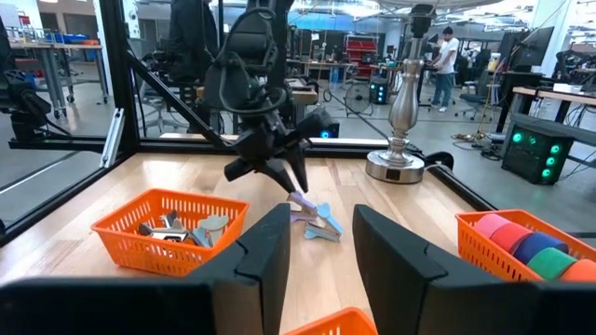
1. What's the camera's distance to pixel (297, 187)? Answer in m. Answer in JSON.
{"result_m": 0.58}
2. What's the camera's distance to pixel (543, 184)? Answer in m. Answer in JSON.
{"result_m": 3.00}
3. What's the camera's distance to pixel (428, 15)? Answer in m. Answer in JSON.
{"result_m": 0.56}
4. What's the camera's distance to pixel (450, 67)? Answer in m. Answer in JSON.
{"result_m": 4.07}
